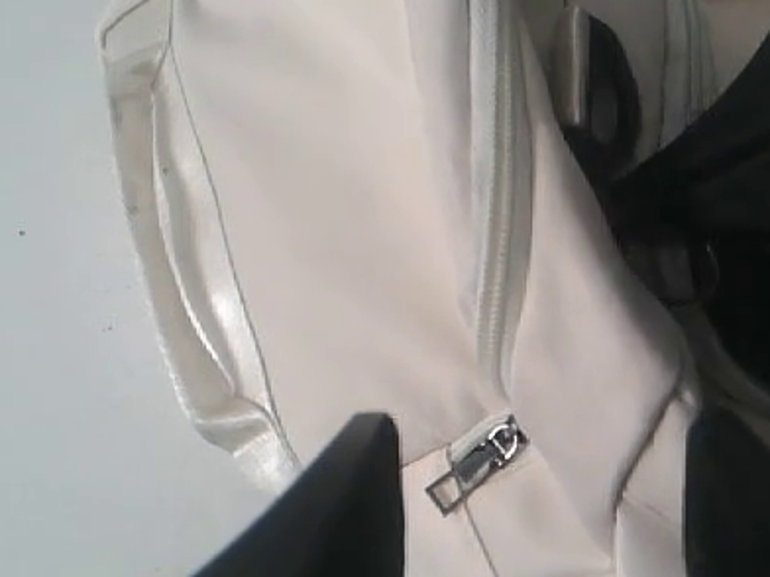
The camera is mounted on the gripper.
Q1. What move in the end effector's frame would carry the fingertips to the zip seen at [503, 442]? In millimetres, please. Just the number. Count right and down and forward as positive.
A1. (-9, 97, 154)

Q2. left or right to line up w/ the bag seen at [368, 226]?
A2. left

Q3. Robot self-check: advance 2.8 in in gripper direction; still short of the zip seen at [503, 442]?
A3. yes

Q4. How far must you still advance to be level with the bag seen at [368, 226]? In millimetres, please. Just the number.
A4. 191

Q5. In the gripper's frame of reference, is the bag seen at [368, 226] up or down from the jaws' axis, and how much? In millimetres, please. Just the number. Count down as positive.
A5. 39

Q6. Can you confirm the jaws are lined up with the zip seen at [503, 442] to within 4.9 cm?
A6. no

